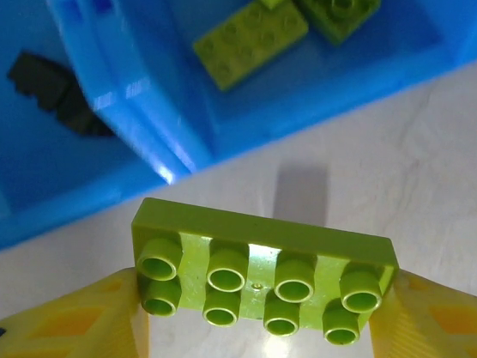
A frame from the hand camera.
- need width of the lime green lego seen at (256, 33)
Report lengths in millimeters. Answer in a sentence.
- Edge to edge, the lime green lego seen at (256, 33) spans 33 millimeters.
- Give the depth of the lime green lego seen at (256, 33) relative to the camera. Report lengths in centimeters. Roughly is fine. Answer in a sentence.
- The distance from the camera to the lime green lego seen at (256, 33) is 20 centimeters.
